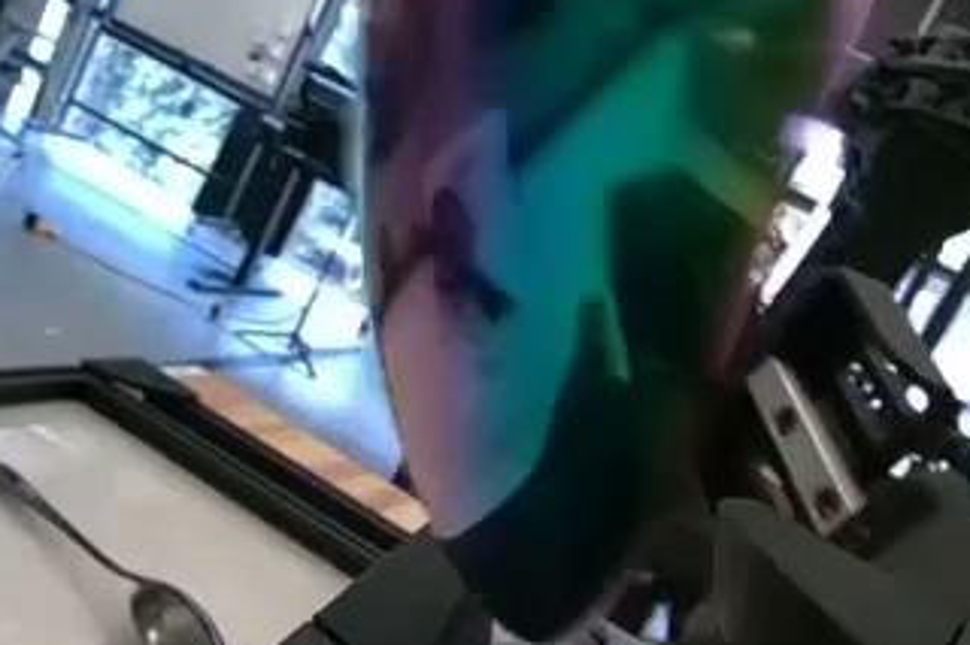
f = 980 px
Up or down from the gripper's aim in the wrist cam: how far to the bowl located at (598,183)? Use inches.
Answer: About 1.7 inches up.
